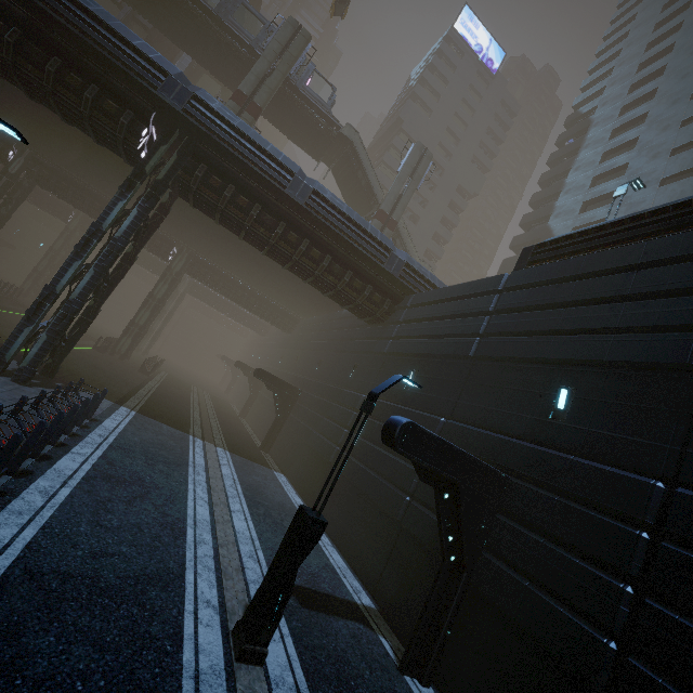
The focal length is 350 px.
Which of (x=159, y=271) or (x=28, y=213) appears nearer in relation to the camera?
(x=159, y=271)

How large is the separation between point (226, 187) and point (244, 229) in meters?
1.86

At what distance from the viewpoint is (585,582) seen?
6.43 metres

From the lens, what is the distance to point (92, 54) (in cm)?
1309

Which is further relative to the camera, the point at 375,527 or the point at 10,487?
the point at 375,527

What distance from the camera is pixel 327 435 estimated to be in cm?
1809

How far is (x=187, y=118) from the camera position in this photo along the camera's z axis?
548 inches

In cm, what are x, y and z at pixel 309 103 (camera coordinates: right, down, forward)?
(-323, -2105, 3000)

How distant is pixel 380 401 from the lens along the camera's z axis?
15.6 m

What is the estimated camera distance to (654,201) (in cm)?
2598

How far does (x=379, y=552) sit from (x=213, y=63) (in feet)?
126

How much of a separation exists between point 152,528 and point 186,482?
389 centimetres

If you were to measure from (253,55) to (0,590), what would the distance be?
35880 millimetres

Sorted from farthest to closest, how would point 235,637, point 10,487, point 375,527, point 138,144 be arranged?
point 138,144, point 375,527, point 10,487, point 235,637

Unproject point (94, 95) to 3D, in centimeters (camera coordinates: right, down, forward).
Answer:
(-975, -970, 1341)

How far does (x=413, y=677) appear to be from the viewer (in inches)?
304

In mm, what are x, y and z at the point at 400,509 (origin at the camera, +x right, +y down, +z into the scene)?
(1732, 5265, 11195)

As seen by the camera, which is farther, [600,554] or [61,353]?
[61,353]

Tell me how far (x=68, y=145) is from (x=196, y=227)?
356 inches

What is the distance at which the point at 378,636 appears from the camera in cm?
867

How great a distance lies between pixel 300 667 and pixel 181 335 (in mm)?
69345

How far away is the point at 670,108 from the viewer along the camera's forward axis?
96.0 feet

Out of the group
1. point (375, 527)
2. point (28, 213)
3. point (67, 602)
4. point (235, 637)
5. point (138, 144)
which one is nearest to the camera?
point (67, 602)
